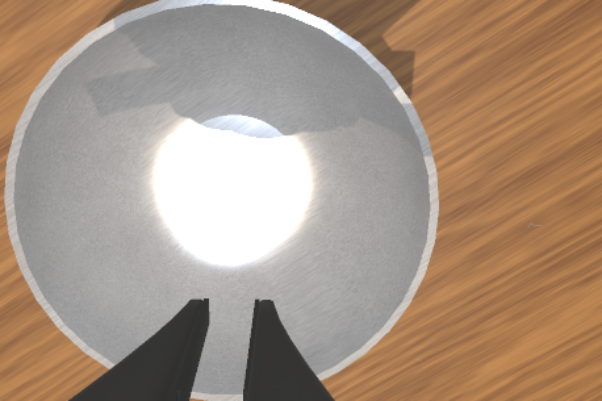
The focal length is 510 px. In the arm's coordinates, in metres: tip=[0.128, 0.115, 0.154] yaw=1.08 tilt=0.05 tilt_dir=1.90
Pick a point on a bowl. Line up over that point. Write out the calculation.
Bowl: at (221, 186)
Spot straight below the gripper: (250, 182)
Error right in the image ≈ -0.013 m
Error up in the image ≈ -0.001 m
Image right, in the arm's axes = (cos(yaw), sin(yaw)) = (cos(1.08), sin(1.08)) = (0.471, 0.882)
Image up, in the arm's axes = (-sin(yaw), cos(yaw)) = (-0.882, 0.471)
Move = error right × image right + error up × image up = -0.013 × (0.471, 0.882) + (-0.001) × (-0.882, 0.471) = (-0.005, -0.012) m
Target = tip + move = (0.128, 0.115) + (-0.005, -0.012) = (0.123, 0.103) m
Distance to move = √((-0.005)² + (-0.012)²) = 0.013 m
Already lined up (within 0.02 m)? 0.013 < 0.02, so yes
